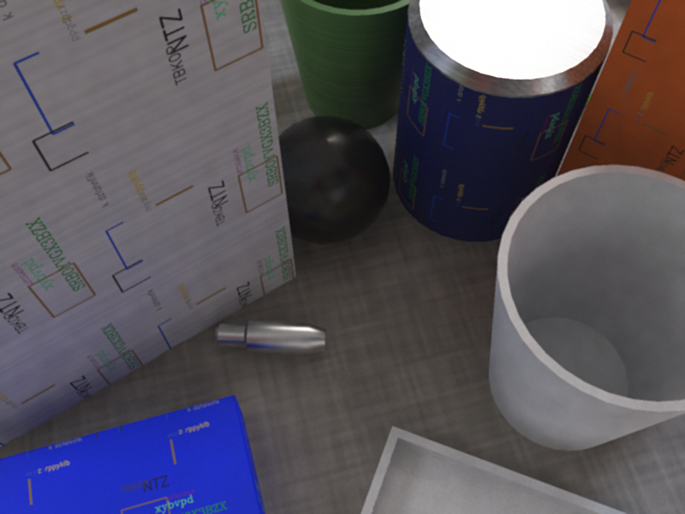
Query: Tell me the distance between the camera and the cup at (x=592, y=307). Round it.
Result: 32 cm
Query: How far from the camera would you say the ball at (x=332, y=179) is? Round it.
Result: 31 cm
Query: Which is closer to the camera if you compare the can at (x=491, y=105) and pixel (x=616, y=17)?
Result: The can at (x=491, y=105)
